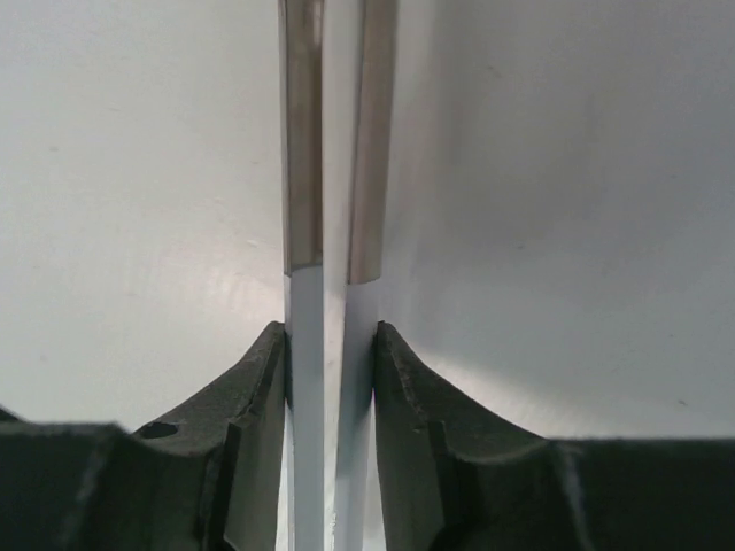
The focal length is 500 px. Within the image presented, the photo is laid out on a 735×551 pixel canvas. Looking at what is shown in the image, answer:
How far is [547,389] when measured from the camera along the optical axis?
16.0 centimetres

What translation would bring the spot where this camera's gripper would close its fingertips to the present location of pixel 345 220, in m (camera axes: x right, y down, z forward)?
(0.004, -0.033, 0.000)

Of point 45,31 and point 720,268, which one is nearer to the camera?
point 720,268

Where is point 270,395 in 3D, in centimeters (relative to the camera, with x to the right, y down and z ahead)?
(-1.8, 2.2, 9.0)

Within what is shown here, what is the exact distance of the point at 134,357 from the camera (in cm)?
20.2

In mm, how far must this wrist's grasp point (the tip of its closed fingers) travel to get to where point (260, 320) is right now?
44

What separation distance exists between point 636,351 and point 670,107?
69mm

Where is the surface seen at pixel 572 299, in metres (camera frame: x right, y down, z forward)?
(0.061, 0.007, 0.151)

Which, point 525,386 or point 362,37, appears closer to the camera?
point 362,37

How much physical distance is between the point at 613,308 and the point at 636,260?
0.015 metres

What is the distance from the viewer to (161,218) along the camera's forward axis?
18.2cm

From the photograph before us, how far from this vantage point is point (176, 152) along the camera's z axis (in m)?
0.173

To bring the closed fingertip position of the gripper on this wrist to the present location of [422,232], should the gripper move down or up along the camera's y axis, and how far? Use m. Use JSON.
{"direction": "up", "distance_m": 0.031}

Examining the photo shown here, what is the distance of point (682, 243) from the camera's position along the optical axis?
0.140 meters

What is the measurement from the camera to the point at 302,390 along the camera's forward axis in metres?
0.129

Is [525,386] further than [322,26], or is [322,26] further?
[525,386]

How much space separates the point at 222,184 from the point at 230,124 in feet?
0.068

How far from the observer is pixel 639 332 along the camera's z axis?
0.488 ft

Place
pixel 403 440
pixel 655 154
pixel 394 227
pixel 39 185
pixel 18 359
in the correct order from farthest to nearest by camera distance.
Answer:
pixel 18 359, pixel 39 185, pixel 394 227, pixel 655 154, pixel 403 440

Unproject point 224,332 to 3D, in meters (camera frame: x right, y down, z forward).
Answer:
(-0.055, 0.022, 0.187)

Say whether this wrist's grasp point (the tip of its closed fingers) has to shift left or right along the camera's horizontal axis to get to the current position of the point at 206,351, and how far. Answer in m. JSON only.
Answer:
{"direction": "left", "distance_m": 0.053}

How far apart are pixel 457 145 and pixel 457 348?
0.065 m

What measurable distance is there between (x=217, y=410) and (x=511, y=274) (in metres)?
0.103

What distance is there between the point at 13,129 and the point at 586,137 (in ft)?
0.689

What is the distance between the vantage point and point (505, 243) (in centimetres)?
15.2

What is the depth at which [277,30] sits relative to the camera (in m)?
0.153

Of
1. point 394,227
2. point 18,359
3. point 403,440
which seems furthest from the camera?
point 18,359
